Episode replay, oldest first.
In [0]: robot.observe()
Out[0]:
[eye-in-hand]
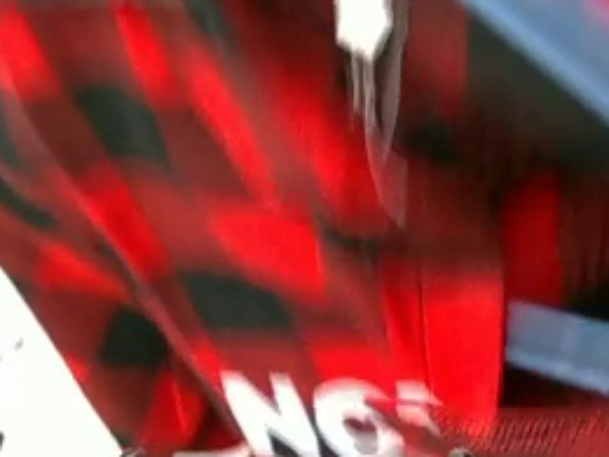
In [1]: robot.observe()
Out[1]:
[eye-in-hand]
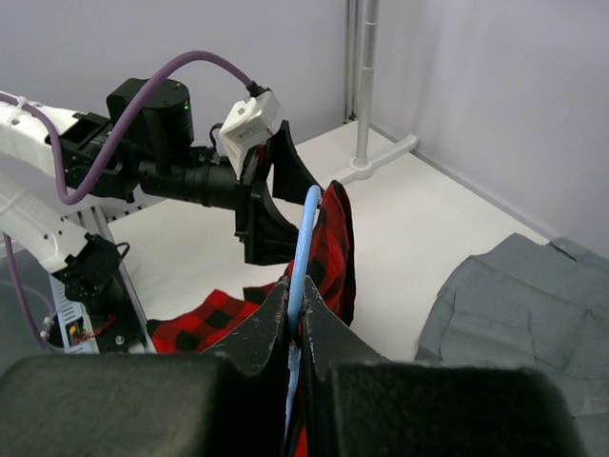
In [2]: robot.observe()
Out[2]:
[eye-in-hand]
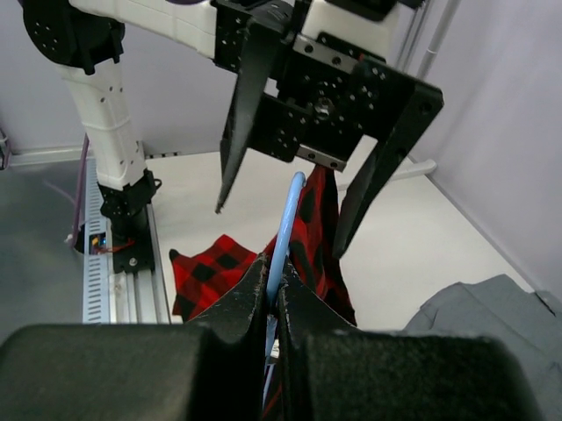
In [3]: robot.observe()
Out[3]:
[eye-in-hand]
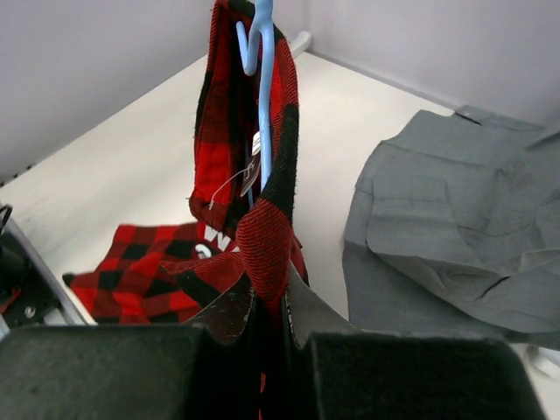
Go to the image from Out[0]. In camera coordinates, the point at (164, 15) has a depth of 8.7 inches.
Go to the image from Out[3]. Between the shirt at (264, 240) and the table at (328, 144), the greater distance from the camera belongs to the table.
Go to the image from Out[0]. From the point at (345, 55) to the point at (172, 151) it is 3.0 inches.
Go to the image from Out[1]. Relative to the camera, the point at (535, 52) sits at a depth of 24.5 inches.
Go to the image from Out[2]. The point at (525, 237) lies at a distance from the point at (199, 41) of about 30.2 inches.
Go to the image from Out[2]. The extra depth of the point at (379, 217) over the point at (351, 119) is 21.7 inches.
